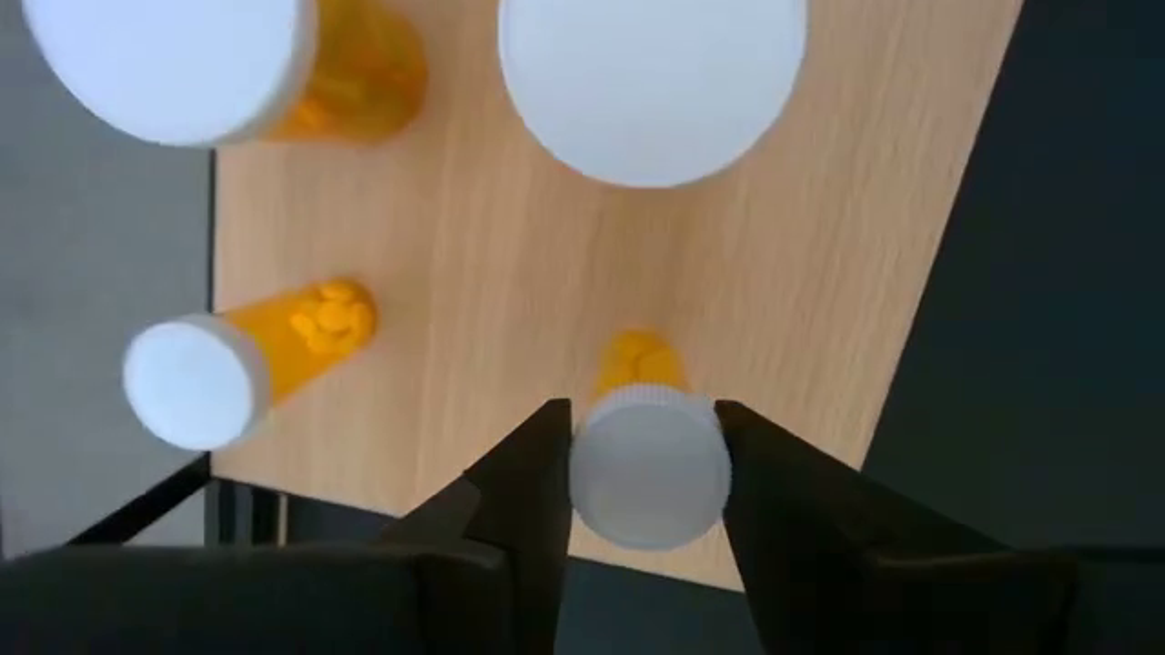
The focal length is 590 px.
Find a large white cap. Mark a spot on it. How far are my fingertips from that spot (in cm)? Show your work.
Where the fingertips would meet: at (642, 436), depth: about 11.0 cm
Large white cap: at (195, 375), depth: about 11.8 cm
Forward = object depth - fingertip depth = 11.8 - 11.0 = 0.8 cm
Right of the fingertips: about -9.0 cm
Down from the fingertips: about -1.1 cm
Straight-line distance = sqrt(forward^2 + right^2 + down^2) = sqrt(0.8^2 + (-9.0)^2 + (-1.1)^2) = 9.1 cm
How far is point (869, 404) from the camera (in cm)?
16.6
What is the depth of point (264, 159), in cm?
16.3
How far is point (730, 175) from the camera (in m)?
0.15
